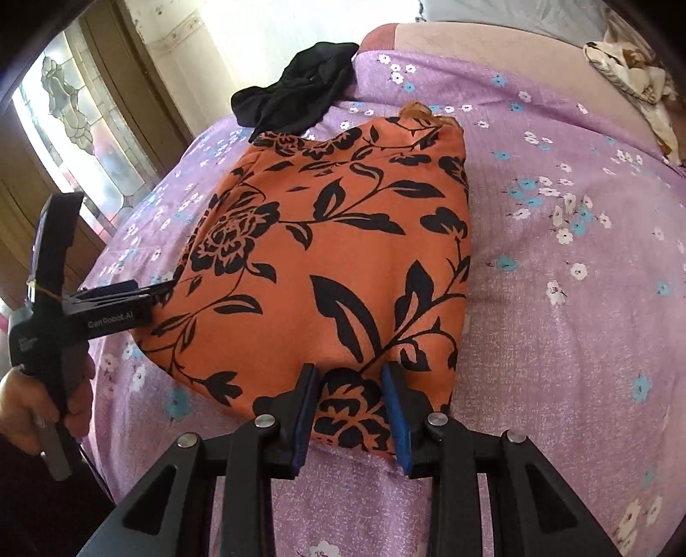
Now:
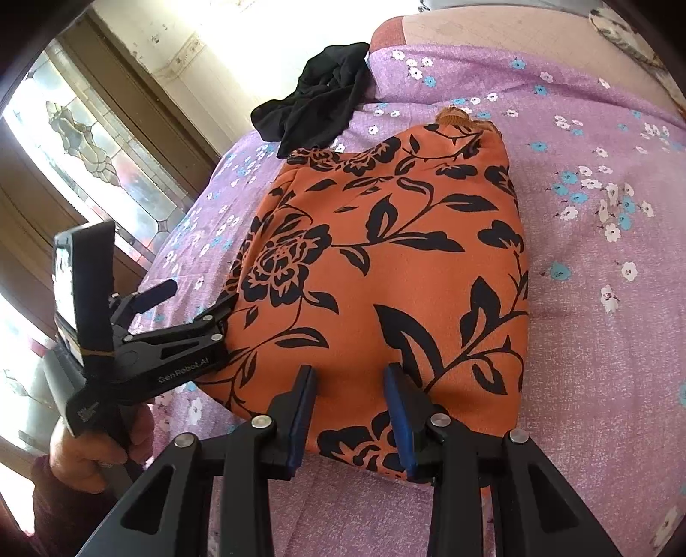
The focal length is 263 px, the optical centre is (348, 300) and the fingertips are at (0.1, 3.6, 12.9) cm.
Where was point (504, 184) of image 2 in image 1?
[456, 173]
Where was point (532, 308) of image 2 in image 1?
[474, 293]
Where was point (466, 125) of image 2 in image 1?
[427, 119]
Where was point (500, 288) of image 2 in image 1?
[436, 272]
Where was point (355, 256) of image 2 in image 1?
[299, 232]
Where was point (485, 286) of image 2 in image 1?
[421, 269]
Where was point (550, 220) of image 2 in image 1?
[502, 218]
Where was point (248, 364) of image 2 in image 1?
[188, 330]
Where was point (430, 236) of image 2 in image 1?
[373, 218]
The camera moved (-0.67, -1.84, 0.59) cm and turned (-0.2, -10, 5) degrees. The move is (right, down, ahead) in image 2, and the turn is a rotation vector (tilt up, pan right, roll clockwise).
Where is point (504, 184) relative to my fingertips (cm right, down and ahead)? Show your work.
Match in image 1: (456, 173)
Lens distortion: too large to triangulate
Depth ~ 14.2 cm
Right of the camera ~ 10.6 cm
Down from the camera ~ -7.9 cm
From the fingertips = (right, down, depth) - fingertips = (10.6, -7.9, 14.2) - (0.1, 3.6, 12.9) = (10.5, -11.5, 1.3) cm
Between the fingers? no
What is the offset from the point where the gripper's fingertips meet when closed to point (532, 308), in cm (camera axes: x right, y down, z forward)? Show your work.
Match in image 1: (474, 293)
Lens distortion: too large to triangulate
Depth ~ 13.3 cm
Right of the camera ~ 11.4 cm
Down from the camera ~ 0.5 cm
From the fingertips = (right, down, depth) - fingertips = (11.4, 0.5, 13.3) - (0.1, 3.6, 12.9) = (11.3, -3.1, 0.4) cm
Between the fingers? no
